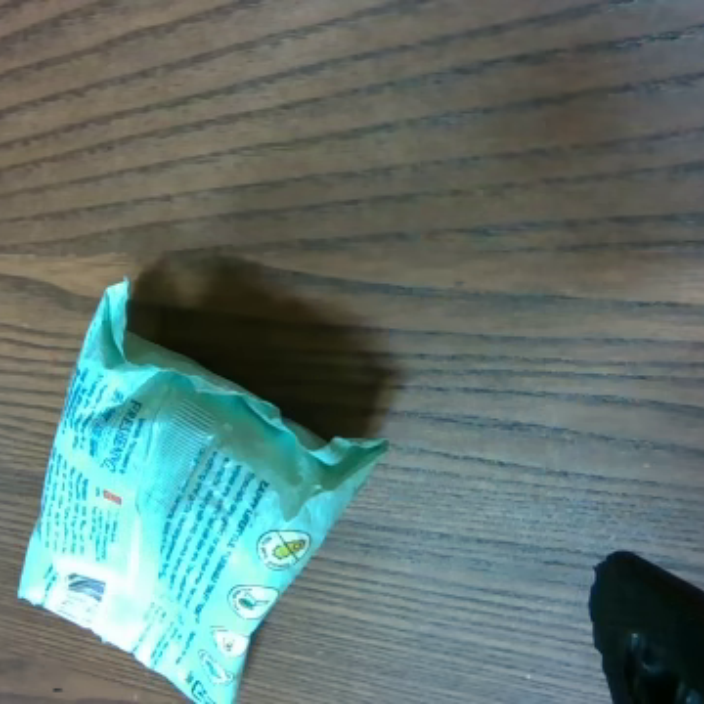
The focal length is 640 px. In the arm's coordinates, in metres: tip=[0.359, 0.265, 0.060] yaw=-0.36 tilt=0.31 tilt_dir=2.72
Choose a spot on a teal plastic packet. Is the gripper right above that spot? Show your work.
Teal plastic packet: at (198, 491)
Going straight down, the gripper lands at: (374, 390)
Error right in the image ≈ -0.033 m
Error up in the image ≈ -0.015 m
Image right, in the arm's axes = (cos(yaw), sin(yaw)) = (cos(-0.36), sin(-0.36)) = (0.936, -0.352)
Image up, in the arm's axes = (-sin(yaw), cos(yaw)) = (0.352, 0.936)
Move = error right · image right + error up · image up = -0.033 · (0.936, -0.352) + (-0.015) · (0.352, 0.936) = (-0.036, -0.002) m
Goal = tip + move = (0.359, 0.265) + (-0.036, -0.002) = (0.323, 0.263) m
Length of the move = √((-0.036)² + (-0.002)²) = 0.036 m
Lined up (within 0.02 m)? 0.036 ≥ 0.02, so no
